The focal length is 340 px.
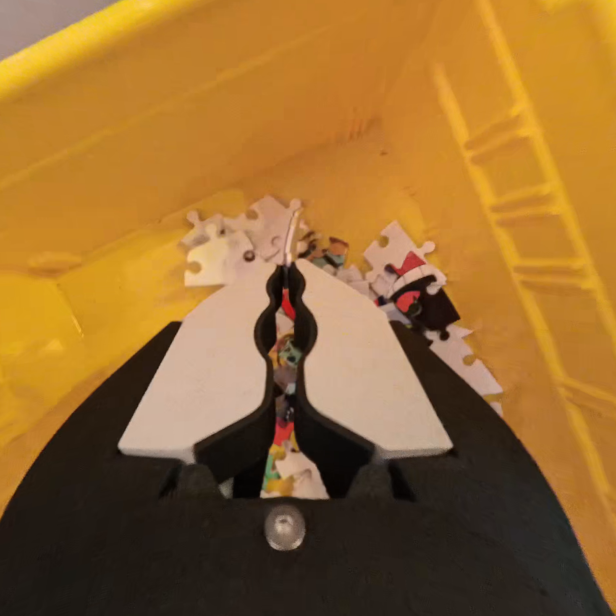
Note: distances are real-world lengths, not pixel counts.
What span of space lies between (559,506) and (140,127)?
0.129 m

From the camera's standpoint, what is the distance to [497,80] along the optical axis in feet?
0.311

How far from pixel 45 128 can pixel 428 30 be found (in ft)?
0.389

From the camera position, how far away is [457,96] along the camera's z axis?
0.111 metres

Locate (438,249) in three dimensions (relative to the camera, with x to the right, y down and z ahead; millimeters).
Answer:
(62, -29, 165)

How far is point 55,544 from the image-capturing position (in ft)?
0.163

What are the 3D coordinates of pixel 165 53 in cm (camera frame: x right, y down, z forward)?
(-3.4, -6.0, 7.5)

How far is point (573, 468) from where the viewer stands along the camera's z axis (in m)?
0.147

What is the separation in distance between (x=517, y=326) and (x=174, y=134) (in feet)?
0.470

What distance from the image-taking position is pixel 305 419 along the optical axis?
0.072 metres

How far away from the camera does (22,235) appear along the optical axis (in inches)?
4.72

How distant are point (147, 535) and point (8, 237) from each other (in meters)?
0.126

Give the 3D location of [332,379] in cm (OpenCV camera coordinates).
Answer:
(0.5, 1.6, 7.9)

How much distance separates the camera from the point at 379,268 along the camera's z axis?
0.167 meters

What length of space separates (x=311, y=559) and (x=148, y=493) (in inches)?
1.13

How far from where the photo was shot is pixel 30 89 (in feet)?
0.219

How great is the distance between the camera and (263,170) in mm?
162

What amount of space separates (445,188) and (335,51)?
0.068m
